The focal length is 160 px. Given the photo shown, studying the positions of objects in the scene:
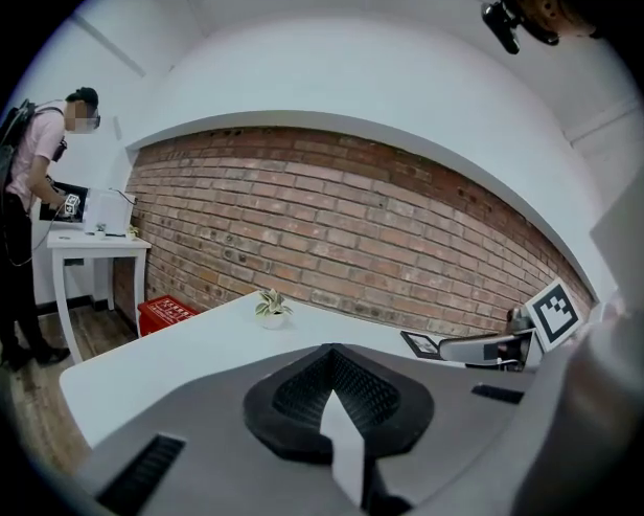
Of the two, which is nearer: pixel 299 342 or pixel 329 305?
pixel 299 342

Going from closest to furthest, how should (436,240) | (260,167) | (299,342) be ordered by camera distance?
1. (299,342)
2. (436,240)
3. (260,167)

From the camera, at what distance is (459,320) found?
515 millimetres

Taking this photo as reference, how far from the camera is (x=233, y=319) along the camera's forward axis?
0.333m

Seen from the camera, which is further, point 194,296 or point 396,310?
point 194,296

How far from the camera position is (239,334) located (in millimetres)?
287

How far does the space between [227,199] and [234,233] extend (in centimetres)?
16.6

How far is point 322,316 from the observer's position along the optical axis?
50.8 cm

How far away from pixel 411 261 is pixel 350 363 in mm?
564

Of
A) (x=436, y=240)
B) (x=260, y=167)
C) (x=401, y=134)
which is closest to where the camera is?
(x=401, y=134)

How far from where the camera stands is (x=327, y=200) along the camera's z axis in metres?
0.575

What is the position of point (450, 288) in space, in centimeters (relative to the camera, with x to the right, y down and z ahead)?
(51.9, 12.1, 52.3)

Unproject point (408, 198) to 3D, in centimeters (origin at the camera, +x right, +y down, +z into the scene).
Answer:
(33.2, -23.4, 54.3)

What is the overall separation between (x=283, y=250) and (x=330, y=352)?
0.524 meters

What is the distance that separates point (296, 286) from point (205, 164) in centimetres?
76.9

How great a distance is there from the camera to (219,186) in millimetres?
626

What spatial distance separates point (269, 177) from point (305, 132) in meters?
0.258

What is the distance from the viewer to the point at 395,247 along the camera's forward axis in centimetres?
54.9

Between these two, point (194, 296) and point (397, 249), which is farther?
point (194, 296)

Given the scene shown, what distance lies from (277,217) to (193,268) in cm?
48.4

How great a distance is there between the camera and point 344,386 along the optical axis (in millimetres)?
84

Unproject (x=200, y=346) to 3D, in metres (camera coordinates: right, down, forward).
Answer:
(-0.209, 0.149, 0.209)

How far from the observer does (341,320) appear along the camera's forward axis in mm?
509
